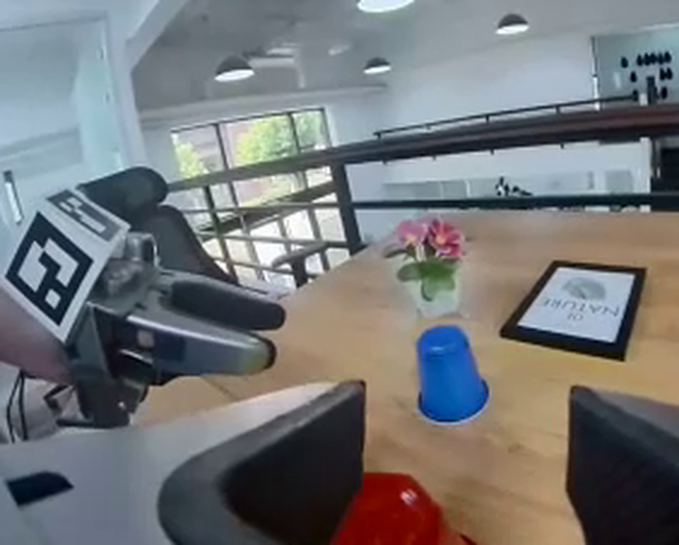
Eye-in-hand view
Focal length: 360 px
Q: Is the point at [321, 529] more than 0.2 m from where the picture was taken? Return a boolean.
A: false
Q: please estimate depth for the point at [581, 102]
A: 4.242 m
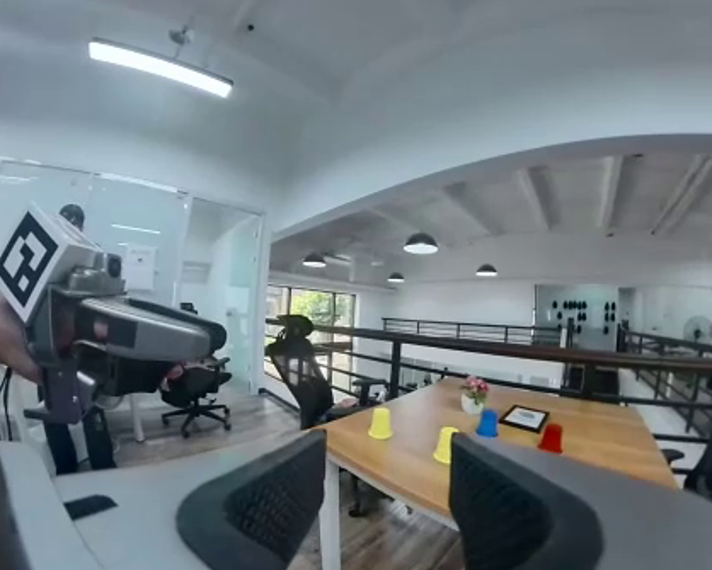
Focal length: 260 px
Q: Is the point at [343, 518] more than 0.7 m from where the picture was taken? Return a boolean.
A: true
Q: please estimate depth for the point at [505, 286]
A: 5.667 m
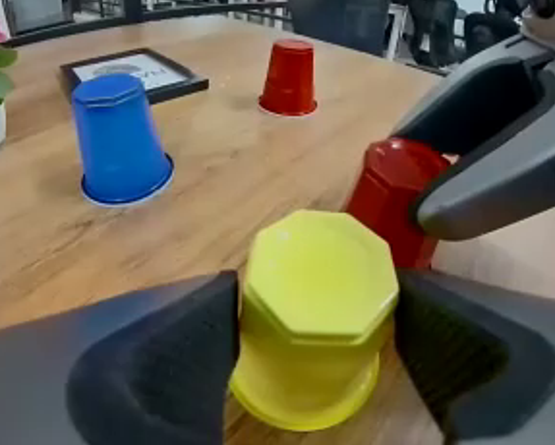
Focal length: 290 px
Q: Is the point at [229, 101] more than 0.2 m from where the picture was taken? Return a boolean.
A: true
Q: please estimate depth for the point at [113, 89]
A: 0.166 m
